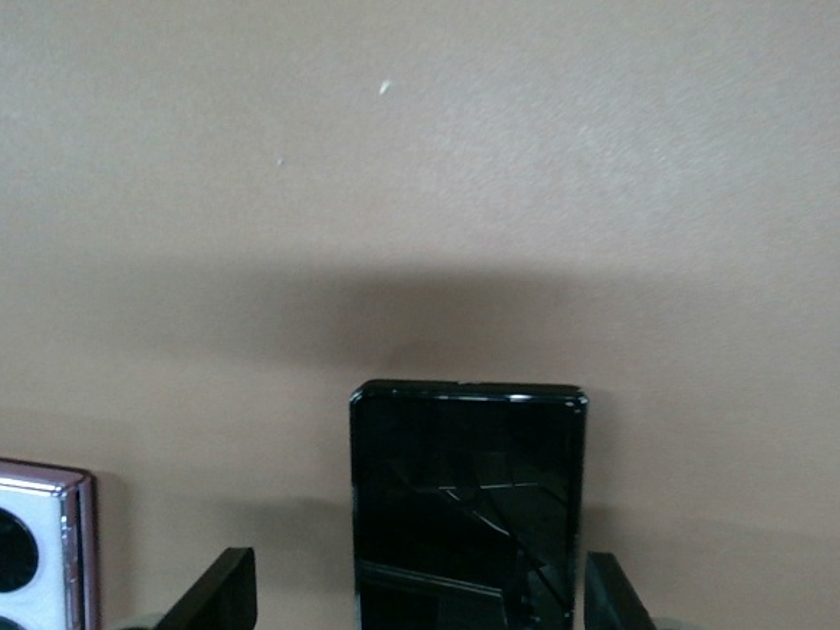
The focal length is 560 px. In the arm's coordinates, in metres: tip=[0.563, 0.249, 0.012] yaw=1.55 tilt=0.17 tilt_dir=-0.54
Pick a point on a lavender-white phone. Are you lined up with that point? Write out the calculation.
Lavender-white phone: pixel (35, 554)
Where the gripper would land: (425, 549)
Offset right in the picture ≈ -0.128 m
Offset up in the picture ≈ -0.005 m
Picture right, in the arm's axes = (cos(yaw), sin(yaw)) = (cos(1.55), sin(1.55)) = (0.021, 1.000)
Picture up, in the arm's axes = (-sin(yaw), cos(yaw)) = (-1.000, 0.021)
Move = offset right × picture right + offset up × picture up = -0.128 × (0.021, 1.000) + (-0.005) × (-1.000, 0.021) = (0.002, -0.128) m
Goal = tip + move = (0.563, 0.249) + (0.002, -0.128) = (0.565, 0.121) m
Distance to move = √(0.002² + (-0.128)²) = 0.128 m
Lined up (within 0.02 m)? 0.128 ≥ 0.02, so no
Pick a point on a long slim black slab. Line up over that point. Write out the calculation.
Long slim black slab: pixel (467, 535)
Where the gripper would land: (425, 549)
Offset right in the picture ≈ 0.013 m
Offset up in the picture ≈ 0.005 m
Picture right, in the arm's axes = (cos(yaw), sin(yaw)) = (cos(1.55), sin(1.55)) = (0.021, 1.000)
Picture up, in the arm's axes = (-sin(yaw), cos(yaw)) = (-1.000, 0.021)
Move = offset right × picture right + offset up × picture up = 0.013 × (0.021, 1.000) + 0.005 × (-1.000, 0.021) = (-0.005, 0.013) m
Goal = tip + move = (0.563, 0.249) + (-0.005, 0.013) = (0.558, 0.262) m
Distance to move = √((-0.005)² + 0.013²) = 0.014 m
Lined up before the move (within 0.02 m)? 0.014 < 0.02, so yes
